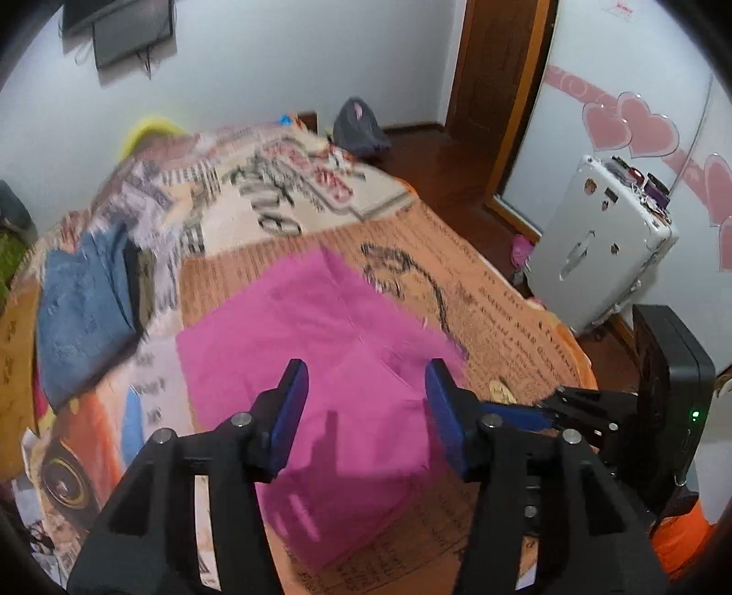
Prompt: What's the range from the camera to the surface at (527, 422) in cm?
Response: 15.7

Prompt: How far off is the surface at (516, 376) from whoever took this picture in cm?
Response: 26.9

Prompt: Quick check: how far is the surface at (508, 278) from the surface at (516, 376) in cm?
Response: 93.3

